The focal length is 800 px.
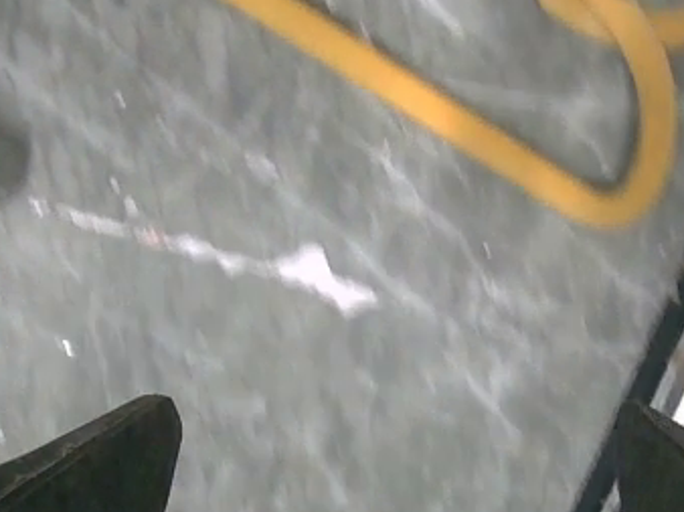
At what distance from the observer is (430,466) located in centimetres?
30.8

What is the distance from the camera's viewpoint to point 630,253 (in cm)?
28.2

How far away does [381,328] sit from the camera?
29.3 centimetres

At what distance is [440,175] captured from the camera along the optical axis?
27.6cm

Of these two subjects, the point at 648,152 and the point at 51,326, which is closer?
the point at 648,152

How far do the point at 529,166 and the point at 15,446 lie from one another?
0.717ft

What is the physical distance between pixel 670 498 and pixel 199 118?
0.667 ft

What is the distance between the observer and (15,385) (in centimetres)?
30.3

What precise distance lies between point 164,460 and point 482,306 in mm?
166

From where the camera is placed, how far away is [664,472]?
11.9 centimetres

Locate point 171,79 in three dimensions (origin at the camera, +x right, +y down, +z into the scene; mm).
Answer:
(-55, -57, 271)

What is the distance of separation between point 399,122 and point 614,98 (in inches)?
2.90

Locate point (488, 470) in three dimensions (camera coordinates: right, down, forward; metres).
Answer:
(0.059, 0.086, 0.308)

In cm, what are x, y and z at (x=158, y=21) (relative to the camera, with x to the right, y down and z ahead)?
(-5.8, -7.4, 26.6)

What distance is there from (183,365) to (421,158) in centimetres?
11.6

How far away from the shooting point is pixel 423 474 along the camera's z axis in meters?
0.309

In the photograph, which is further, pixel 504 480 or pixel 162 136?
pixel 504 480

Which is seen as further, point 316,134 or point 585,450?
point 585,450

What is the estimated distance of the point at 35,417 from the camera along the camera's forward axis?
0.307m

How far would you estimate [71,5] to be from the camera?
0.873 ft

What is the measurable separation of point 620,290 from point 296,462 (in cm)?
14.1
